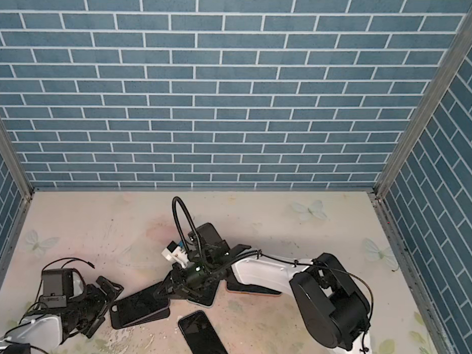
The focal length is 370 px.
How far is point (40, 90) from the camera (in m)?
0.994
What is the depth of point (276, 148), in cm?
114.4
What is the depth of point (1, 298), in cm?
99.0
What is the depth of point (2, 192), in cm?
113.1
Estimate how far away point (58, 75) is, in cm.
95.9
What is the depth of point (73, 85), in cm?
98.7
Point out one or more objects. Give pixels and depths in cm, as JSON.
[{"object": "black phone face up", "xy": [206, 347], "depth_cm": 89.2}]
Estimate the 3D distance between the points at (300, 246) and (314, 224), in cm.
10.6
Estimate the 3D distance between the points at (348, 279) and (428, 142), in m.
0.668
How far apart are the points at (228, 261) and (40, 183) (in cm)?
79.9
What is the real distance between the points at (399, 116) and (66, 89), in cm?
93.3
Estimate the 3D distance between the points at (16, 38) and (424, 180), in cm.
114.1
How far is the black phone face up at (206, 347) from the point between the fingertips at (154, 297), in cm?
17.4
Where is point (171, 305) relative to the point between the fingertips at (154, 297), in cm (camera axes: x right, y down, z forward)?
4.0, 3.1, 5.1
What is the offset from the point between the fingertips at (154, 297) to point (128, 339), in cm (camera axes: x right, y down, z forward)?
-6.3, 10.2, -0.7
